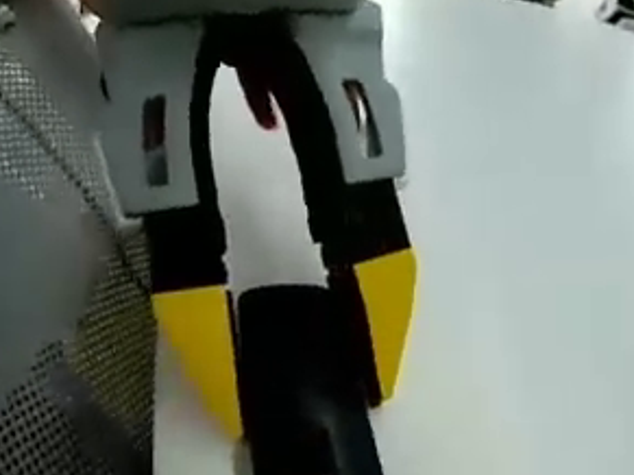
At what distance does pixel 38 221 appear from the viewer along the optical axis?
156 mm

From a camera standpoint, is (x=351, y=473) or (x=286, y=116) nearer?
(x=351, y=473)

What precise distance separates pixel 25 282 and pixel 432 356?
153 mm

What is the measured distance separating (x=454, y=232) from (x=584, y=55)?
44.8 centimetres

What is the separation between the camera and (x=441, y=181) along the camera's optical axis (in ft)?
0.794

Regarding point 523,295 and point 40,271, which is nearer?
point 40,271

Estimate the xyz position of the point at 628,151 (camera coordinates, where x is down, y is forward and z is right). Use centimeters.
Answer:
(-7.8, 29.8, 24.1)

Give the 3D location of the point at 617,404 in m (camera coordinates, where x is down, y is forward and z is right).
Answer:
(0.061, 0.145, 0.119)

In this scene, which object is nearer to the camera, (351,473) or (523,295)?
(351,473)

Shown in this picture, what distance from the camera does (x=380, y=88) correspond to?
13.5cm

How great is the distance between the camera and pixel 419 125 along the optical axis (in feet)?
0.942

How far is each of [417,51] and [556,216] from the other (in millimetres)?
238

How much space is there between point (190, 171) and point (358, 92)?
54mm

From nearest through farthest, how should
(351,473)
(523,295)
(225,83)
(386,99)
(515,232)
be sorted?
1. (351,473)
2. (386,99)
3. (523,295)
4. (515,232)
5. (225,83)

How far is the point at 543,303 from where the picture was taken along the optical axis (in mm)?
181

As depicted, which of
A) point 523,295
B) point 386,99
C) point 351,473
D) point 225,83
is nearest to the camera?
point 351,473

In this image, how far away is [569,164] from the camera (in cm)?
27.0

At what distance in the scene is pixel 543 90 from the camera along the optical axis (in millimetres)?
362

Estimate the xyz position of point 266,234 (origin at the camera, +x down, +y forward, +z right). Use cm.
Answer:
(-0.2, 20.6, -2.2)

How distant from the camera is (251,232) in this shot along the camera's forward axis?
0.207 metres

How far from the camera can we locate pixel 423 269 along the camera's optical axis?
0.193m

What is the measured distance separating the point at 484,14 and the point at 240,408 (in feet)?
2.015

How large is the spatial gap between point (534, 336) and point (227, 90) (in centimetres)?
25.9
